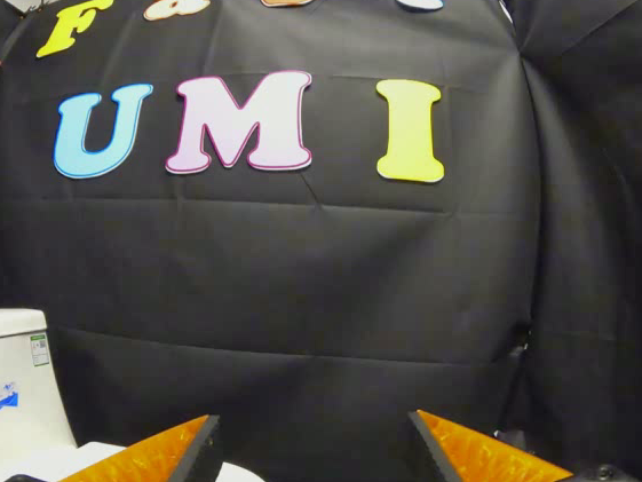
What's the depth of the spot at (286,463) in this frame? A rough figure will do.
Estimated at 75 centimeters.
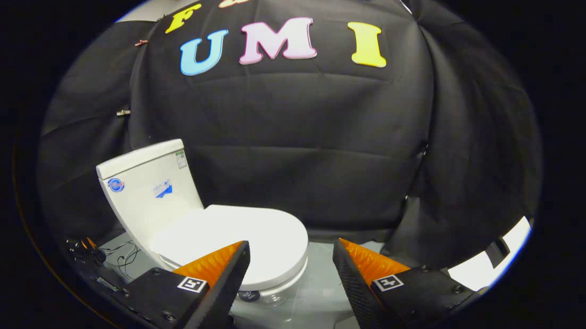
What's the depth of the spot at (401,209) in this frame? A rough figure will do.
Estimated at 77 centimeters.
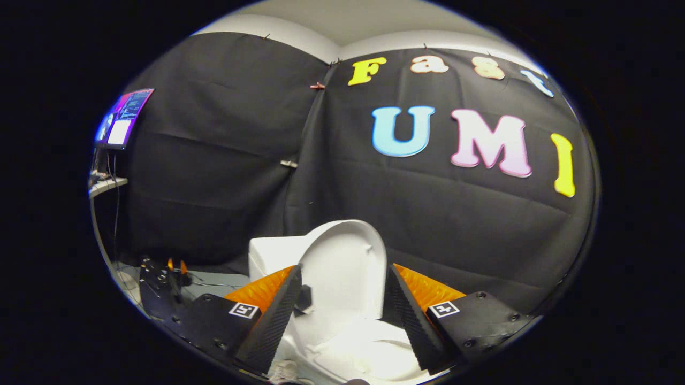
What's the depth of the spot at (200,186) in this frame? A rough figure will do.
Estimated at 69 centimeters.
